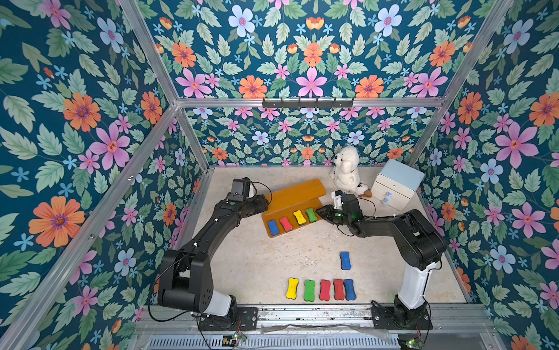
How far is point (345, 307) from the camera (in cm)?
78.4
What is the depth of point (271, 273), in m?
0.860
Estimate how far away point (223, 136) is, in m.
1.117
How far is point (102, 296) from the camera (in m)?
0.628
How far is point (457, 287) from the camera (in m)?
0.825
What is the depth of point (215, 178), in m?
1.198
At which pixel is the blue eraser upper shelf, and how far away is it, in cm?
(350, 294), 78.8 cm
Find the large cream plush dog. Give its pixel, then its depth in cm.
(346, 171), 99.0 cm
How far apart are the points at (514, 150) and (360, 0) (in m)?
0.687
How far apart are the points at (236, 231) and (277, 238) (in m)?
0.188
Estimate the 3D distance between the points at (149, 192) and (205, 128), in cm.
41.2
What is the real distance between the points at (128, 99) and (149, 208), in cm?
39.7
